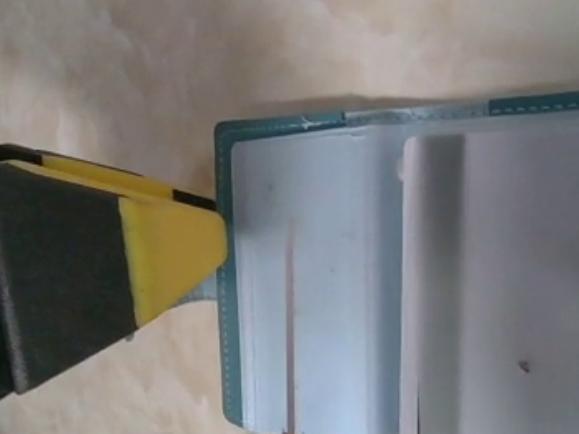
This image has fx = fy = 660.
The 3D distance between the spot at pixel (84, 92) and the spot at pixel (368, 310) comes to 7.9 inches.
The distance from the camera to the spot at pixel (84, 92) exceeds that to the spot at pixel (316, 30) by 4.5 inches.
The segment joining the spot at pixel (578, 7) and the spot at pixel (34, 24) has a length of 11.6 inches.
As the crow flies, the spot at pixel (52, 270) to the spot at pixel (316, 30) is 4.0 inches.
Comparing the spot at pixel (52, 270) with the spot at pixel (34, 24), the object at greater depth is the spot at pixel (34, 24).
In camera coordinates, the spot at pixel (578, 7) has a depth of 5.4 inches.
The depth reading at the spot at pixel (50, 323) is 6.6 inches.
